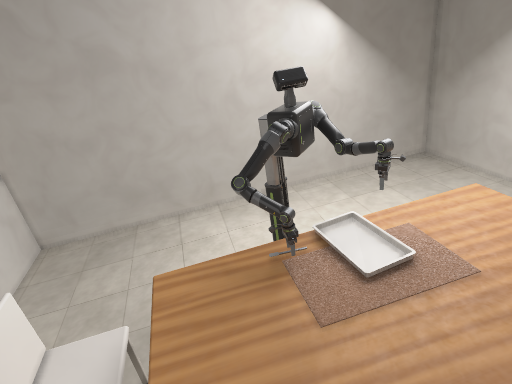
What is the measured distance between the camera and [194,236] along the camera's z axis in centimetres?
339.4

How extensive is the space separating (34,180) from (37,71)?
1117mm

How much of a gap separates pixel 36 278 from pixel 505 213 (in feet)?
12.801

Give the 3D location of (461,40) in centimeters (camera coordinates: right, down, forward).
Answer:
(235.6, -173.7, 358.1)

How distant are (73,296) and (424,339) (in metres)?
2.820

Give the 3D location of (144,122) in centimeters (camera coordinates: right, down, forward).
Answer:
(-120.9, -75.4, 338.9)

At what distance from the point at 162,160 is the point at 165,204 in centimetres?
55.9

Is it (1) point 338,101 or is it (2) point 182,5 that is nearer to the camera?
(2) point 182,5

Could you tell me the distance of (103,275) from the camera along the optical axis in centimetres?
300.5

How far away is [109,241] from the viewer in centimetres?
356.8

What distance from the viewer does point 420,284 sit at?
133.6cm

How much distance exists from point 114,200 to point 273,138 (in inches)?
105.31

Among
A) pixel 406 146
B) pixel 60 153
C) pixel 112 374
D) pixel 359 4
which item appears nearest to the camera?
pixel 112 374

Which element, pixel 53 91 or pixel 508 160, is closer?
pixel 53 91

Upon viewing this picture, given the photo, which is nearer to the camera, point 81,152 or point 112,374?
point 112,374

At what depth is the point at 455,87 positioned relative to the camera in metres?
3.808

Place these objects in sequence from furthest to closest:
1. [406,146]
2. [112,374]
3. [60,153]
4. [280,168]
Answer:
1. [406,146]
2. [60,153]
3. [280,168]
4. [112,374]

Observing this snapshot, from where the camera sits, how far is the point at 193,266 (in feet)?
5.547

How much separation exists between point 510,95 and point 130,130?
3991 millimetres

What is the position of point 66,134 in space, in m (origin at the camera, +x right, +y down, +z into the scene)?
(-1.961, -0.595, 3.233)

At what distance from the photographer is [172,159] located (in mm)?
3624

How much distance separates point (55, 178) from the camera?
336.8 centimetres

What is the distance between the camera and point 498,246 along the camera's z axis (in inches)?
58.31
